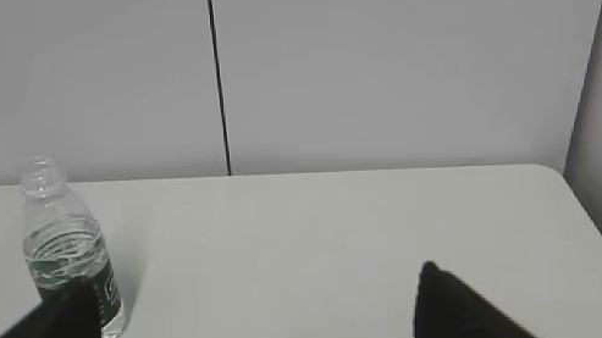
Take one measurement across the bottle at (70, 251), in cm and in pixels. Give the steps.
True span ~ 5.9 cm
Opposite edges: (28, 265), (104, 241)
Span in pixels = sqrt((104 - 28)**2 + (265 - 241)**2) = 80 px
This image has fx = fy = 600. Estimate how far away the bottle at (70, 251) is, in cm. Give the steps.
Depth = focal length * true span / span in pixels = 600 * 5.9 / 80 = 44.2 cm
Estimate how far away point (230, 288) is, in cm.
57.8
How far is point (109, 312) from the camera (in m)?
0.501
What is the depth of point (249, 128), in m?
0.722
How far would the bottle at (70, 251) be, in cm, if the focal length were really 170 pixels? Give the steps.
Depth = focal length * true span / span in pixels = 170 * 5.9 / 80 = 12.5 cm
